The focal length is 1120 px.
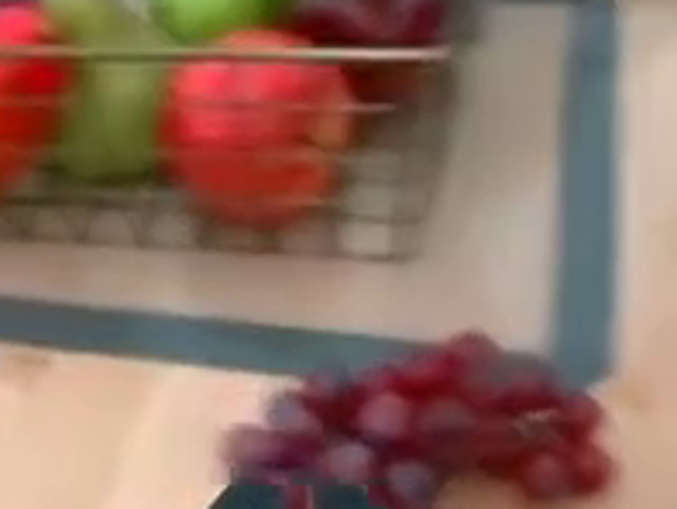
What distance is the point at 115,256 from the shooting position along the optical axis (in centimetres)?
48.9

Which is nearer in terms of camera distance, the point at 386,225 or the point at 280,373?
the point at 280,373

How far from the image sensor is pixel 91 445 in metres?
0.412

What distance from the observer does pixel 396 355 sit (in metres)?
0.442

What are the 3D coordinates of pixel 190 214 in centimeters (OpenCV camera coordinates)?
(-6.8, -1.7, 50.4)

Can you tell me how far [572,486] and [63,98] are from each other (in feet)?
0.828

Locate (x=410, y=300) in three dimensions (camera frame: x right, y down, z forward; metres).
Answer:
(0.028, 0.020, 0.463)

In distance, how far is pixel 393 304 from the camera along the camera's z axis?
1.518 ft

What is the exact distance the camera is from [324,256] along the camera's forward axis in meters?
0.482

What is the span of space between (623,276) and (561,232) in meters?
0.035

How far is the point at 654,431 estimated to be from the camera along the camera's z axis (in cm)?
41.4

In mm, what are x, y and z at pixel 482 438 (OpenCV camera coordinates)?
(46, 61, 375)

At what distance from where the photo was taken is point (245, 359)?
17.43 inches

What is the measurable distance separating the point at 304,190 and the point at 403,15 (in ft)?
0.296

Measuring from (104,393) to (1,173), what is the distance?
0.111 metres

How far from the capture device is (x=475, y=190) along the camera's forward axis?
51.1 cm

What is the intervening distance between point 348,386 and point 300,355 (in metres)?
0.071

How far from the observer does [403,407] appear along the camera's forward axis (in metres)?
0.368

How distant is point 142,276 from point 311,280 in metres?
0.073
